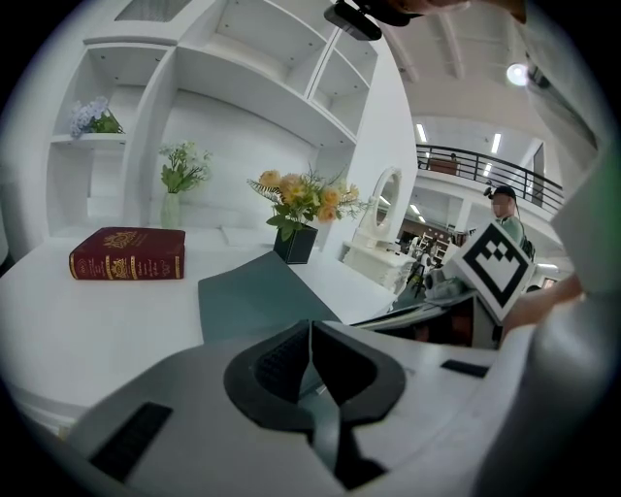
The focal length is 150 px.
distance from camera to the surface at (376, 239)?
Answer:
Approx. 127.3 centimeters
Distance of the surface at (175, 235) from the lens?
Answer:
Approx. 26.8 centimeters
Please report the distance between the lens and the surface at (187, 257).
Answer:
Approx. 28.7 centimeters
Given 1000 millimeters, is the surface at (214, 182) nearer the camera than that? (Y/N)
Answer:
Y
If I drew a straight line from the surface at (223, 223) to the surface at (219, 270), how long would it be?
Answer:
Approx. 36.6 centimeters
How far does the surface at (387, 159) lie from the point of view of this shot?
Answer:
Approx. 116.2 centimeters
